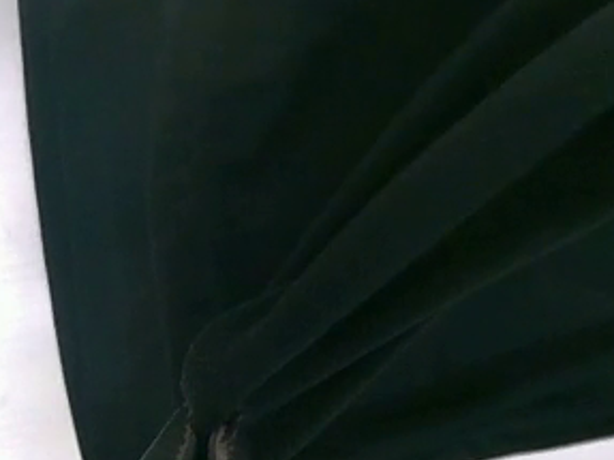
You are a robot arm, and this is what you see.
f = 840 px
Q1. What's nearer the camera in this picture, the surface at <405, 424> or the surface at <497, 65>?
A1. surface at <497, 65>

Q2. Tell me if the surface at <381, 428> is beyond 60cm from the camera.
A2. No.

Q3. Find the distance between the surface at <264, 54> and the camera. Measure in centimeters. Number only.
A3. 28.6

